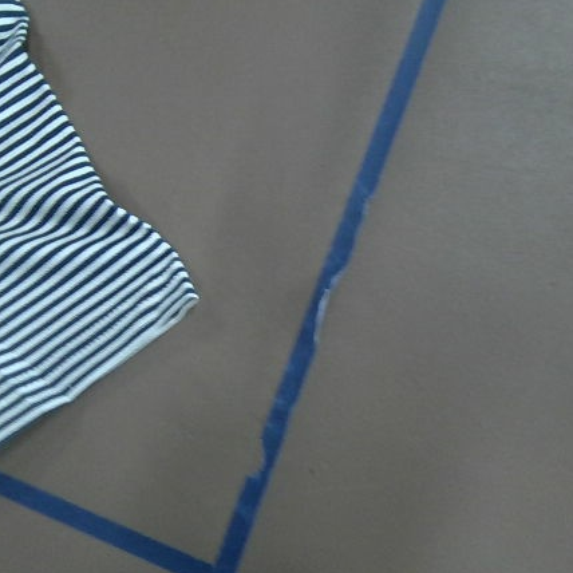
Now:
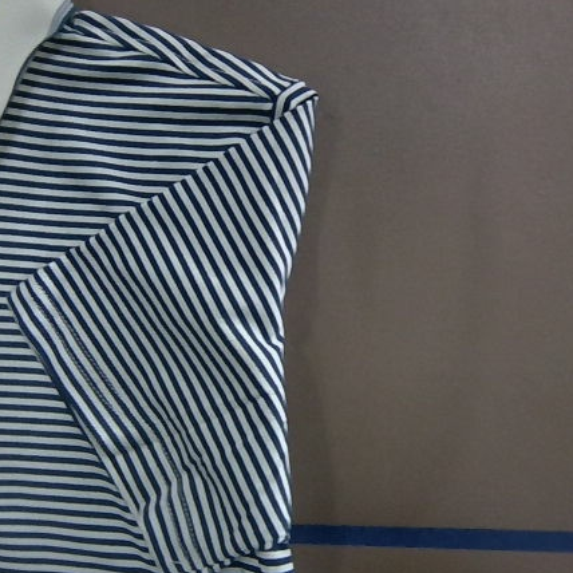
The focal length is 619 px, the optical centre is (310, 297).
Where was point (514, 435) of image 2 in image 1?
[81, 402]
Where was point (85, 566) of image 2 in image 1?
out of view
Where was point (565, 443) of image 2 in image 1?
[125, 427]
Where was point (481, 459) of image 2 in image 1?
[41, 415]
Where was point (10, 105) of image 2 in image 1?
out of view
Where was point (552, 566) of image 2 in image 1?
[66, 546]
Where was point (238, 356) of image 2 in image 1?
out of view
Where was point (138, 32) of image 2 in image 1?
out of view
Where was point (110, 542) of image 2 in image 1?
out of view
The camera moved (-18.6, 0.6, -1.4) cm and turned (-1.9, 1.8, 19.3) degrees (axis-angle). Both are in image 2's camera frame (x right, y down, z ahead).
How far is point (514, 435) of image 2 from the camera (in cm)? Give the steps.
In image 1: (81, 402)
Lens distortion: small
With the camera's turn undone = (81, 402) rotated by (1.9, -1.8, -19.3) degrees = (105, 456)
Shift in x = 105 - 514 = -409 px
Pixels from centre = 105 - 310 = -205 px
Depth = (focal length * move right - pixels from centre * move ahead) / shift = (619 * (-18.6) - (-205) * (-1.4)) / (-409) = (-11513.4 - 287) / (-409) = -11800.4 / (-409) = 28.9 cm
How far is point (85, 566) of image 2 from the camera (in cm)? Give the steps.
In image 1: out of view, so can't triangulate
Depth by eye: about 29.5 cm
